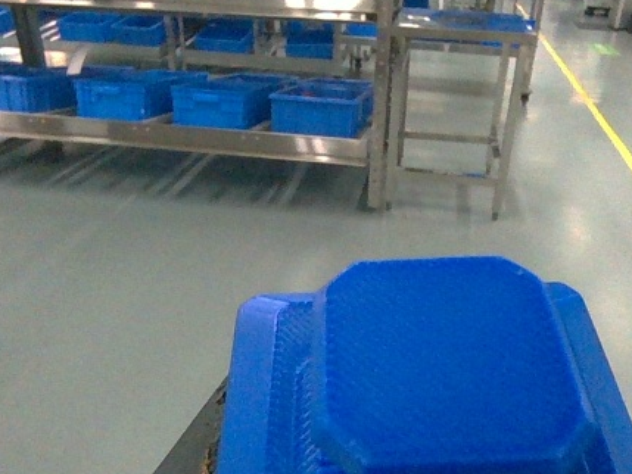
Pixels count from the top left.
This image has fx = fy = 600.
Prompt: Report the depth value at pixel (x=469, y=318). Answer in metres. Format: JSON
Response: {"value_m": 0.068}

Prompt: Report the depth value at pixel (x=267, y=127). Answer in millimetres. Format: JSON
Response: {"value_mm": 2483}

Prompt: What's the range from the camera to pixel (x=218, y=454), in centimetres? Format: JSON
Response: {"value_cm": 6.8}

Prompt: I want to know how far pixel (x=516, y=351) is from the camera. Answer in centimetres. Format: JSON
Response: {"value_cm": 6.5}

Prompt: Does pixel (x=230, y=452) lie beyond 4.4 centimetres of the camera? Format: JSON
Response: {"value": true}

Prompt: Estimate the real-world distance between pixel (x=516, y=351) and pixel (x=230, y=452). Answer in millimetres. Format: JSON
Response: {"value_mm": 34}

